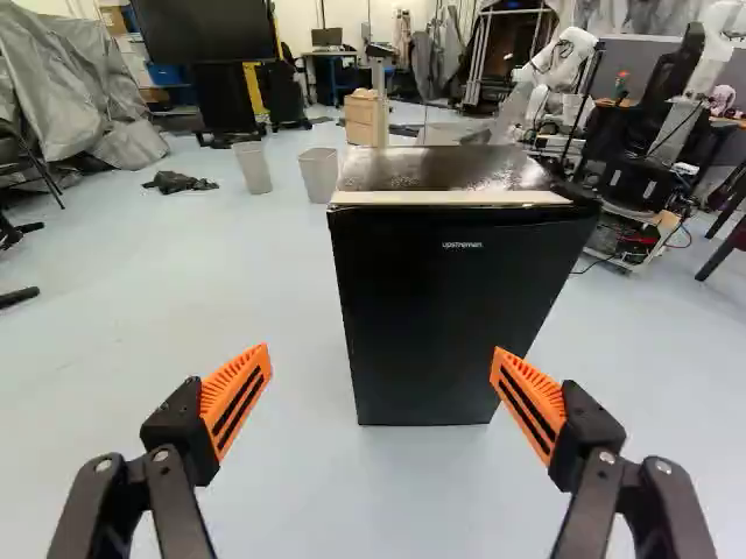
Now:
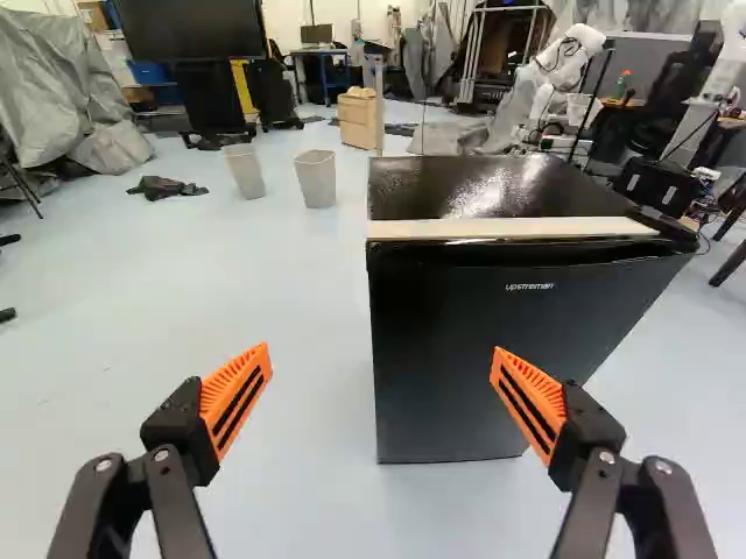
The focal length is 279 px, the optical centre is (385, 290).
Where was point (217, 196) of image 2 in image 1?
[226, 191]
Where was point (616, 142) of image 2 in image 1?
[612, 142]
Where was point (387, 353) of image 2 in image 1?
[354, 307]
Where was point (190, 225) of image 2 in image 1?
[200, 217]
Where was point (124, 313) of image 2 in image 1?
[137, 293]
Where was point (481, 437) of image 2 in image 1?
[449, 399]
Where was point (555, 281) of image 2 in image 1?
[483, 240]
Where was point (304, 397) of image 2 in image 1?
[296, 368]
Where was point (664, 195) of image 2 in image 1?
[645, 189]
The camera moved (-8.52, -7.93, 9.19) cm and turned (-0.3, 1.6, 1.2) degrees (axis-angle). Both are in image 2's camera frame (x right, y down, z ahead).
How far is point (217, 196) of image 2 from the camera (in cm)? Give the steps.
In image 1: (226, 191)
Lens distortion: small
With the camera's turn undone = (226, 191) rotated by (0.3, -1.6, -1.2) degrees = (213, 191)
Disparity in y = 191 - 196 = -5 px, too small to triangulate
Depth by eye ≈ 247.0 cm
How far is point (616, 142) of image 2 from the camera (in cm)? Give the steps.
In image 1: (612, 142)
Lens distortion: small
With the camera's turn undone = (612, 142) rotated by (0.3, -1.6, -1.2) degrees = (597, 139)
Disparity in x = 597 - 616 = -19 px
Pixels from centre = 597 - 385 = 212 px
Depth = (focal length × move right - pixels from centre × move ahead) / disparity = (279 × (-8.52) - 212 × 9.19) / (-19) = (-2377.08 - 1948.28) / (-19) = -4325.36 / (-19) = 227.7 cm
